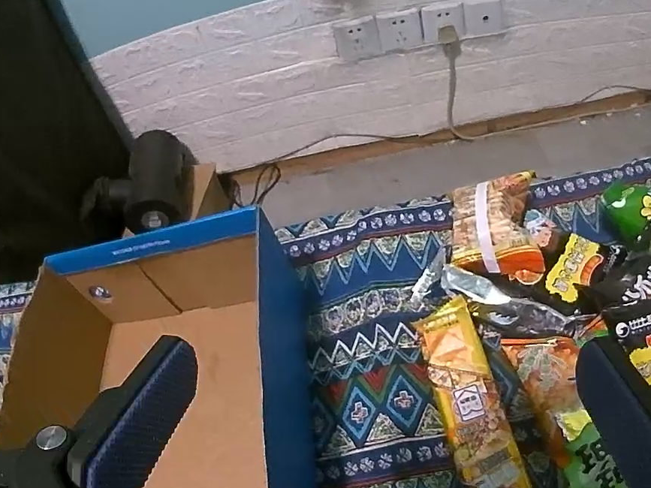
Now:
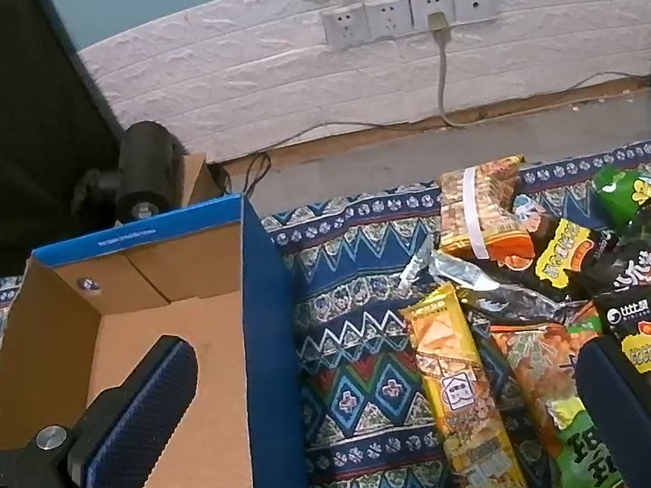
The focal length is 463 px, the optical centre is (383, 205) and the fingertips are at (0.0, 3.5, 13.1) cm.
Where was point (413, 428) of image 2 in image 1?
[424, 439]
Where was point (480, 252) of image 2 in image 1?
[492, 266]
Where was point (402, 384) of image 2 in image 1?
[413, 395]
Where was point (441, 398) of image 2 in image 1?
[451, 409]
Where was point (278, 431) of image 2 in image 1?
[290, 441]
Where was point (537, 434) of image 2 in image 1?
[546, 445]
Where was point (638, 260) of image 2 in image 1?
[646, 274]
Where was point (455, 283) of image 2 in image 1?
[467, 296]
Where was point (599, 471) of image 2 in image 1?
[606, 482]
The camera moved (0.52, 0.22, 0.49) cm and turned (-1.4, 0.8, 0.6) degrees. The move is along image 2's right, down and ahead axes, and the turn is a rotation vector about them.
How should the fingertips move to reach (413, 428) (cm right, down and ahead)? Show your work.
In image 1: (424, 439)
Lens distortion: too large to triangulate
Depth by eye ~ 28.8 cm
Right of the camera ~ 2.0 cm
Down from the camera ~ 15.2 cm
From the fingertips = (right, down, depth) - fingertips = (2.0, 15.2, 28.8) - (0.0, 3.5, 13.1) = (2.0, 11.7, 15.7) cm
Would closing now pinch that exact spot? no
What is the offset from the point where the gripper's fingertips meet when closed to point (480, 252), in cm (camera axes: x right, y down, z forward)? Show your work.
In image 1: (492, 266)
Lens distortion: small
Without the rotation = (492, 266) rotated by (1.4, -0.8, -0.6) degrees = (485, 253)
Shift in x = 485 - 480 = 5 px, too small to triangulate
Depth by eye ~ 35.3 cm
Right of the camera ~ 7.5 cm
Down from the camera ~ 3.7 cm
From the fingertips = (right, down, depth) - fingertips = (7.5, 3.7, 35.3) - (0.0, 3.5, 13.1) = (7.5, 0.2, 22.2) cm
Would closing now pinch that exact spot? no
